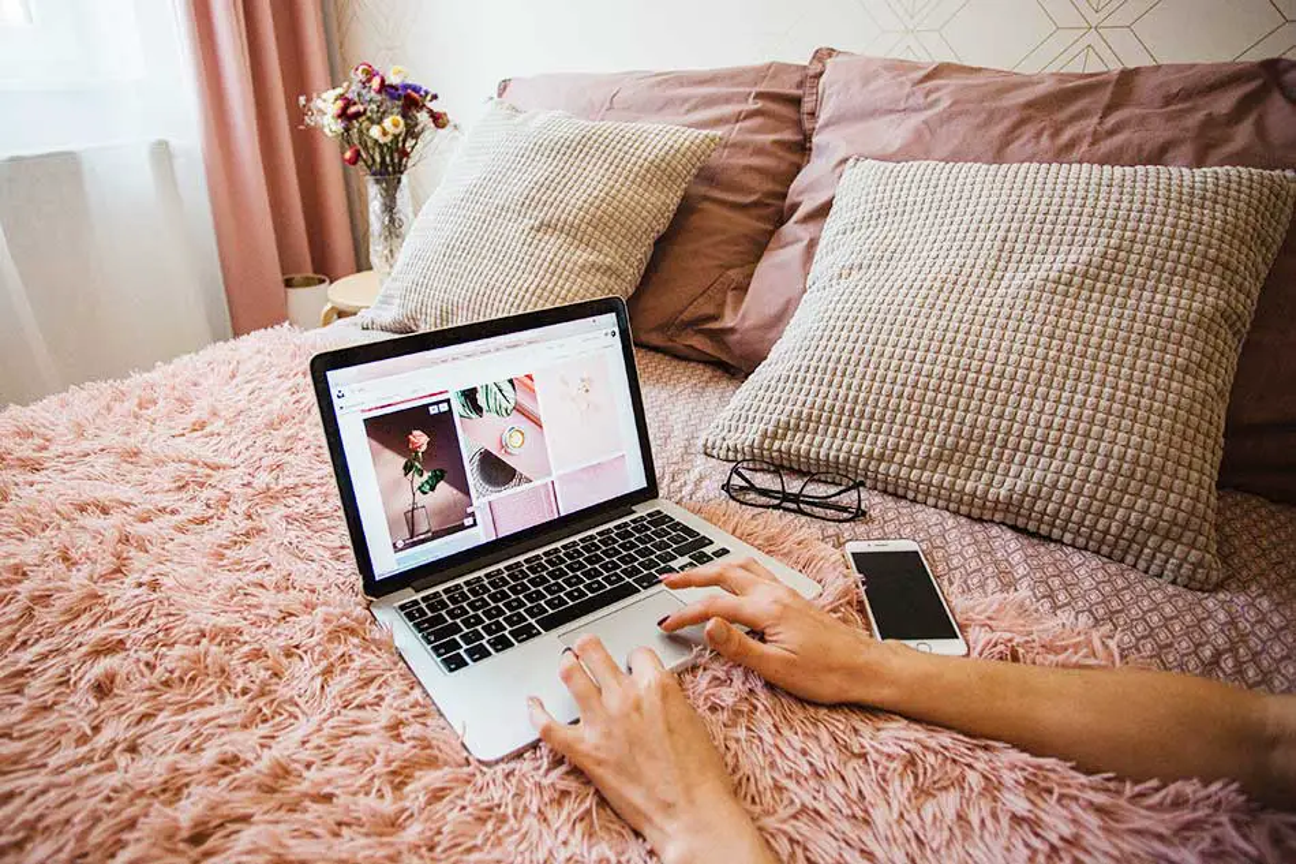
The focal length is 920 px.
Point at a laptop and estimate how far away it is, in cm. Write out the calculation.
Location: (512, 507)
Endpoints: (438, 330), (573, 720)
Size in pixels = √((573 − 438)² + (720 − 330)²) = 413 px
Actual size ≈ 34.1 cm
Distance = focal length × actual size ÷ size in pixels = 920 × 34.1 ÷ 413 = 76.0 cm
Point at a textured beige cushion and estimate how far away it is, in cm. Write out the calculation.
Location: (538, 217)
Endpoints: (360, 318), (718, 135)
Size in pixels = √((718 − 360)² + (318 − 135)²) = 402 px
Actual size ≈ 52.0 cm
Distance = focal length × actual size ÷ size in pixels = 920 × 52.0 ÷ 402 = 119.0 cm
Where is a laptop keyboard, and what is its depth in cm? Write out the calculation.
Location: (553, 587)
Endpoints: (422, 636), (700, 533)
Size in pixels = √((700 − 422)² + (636 − 533)²) = 296 px
Actual size ≈ 24.0 cm
Distance = focal length × actual size ÷ size in pixels = 920 × 24.0 ÷ 296 = 74.6 cm
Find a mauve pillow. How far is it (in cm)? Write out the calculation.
Location: (715, 197)
Endpoints: (680, 71), (731, 363)
Size in pixels = √((731 − 680)² + (363 − 71)²) = 296 px
Actual size ≈ 40.9 cm
Distance = focal length × actual size ÷ size in pixels = 920 × 40.9 ÷ 296 = 127.1 cm
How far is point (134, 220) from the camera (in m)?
1.756
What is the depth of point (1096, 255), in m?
0.861
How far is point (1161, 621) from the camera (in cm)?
74.1
